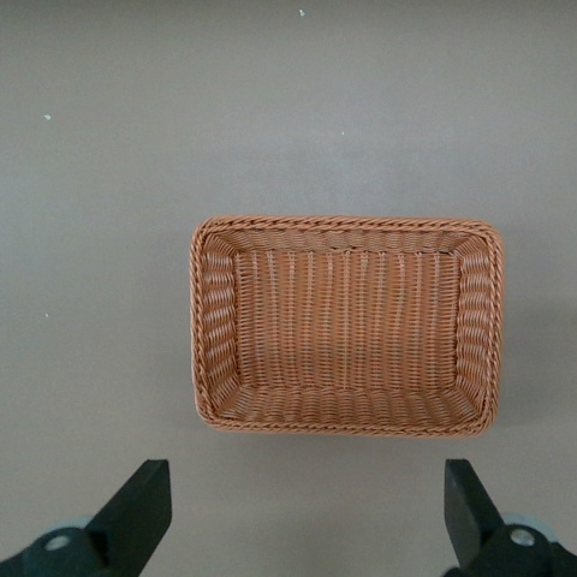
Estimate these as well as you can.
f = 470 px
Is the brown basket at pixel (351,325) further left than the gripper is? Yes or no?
no
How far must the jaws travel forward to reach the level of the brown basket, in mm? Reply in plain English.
Close to 412 millimetres.
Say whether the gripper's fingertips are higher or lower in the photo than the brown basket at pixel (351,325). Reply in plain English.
In the photo, the gripper's fingertips appear lower than the brown basket at pixel (351,325).
